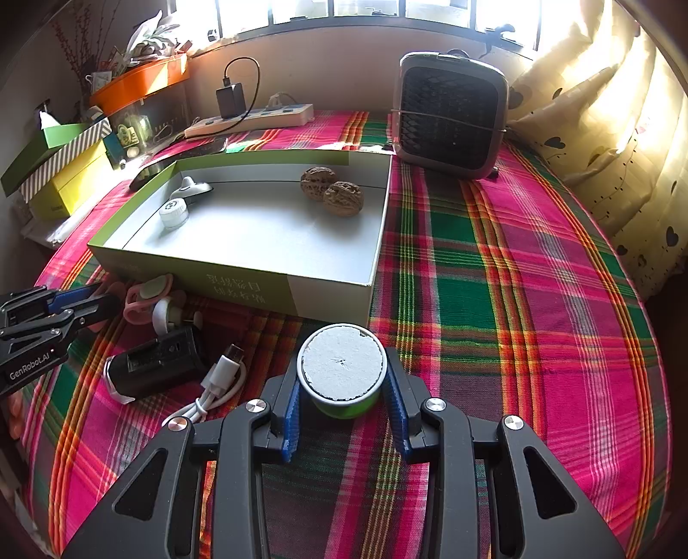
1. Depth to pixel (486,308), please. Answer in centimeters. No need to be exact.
I'd estimate 14 cm.
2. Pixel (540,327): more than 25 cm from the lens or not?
No.
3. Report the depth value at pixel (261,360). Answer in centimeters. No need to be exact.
13 cm.
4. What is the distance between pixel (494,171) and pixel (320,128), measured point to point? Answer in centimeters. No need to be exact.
Close to 27 cm.
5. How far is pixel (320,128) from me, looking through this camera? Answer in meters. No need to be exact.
That's 0.36 m.
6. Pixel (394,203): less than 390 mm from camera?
Yes.
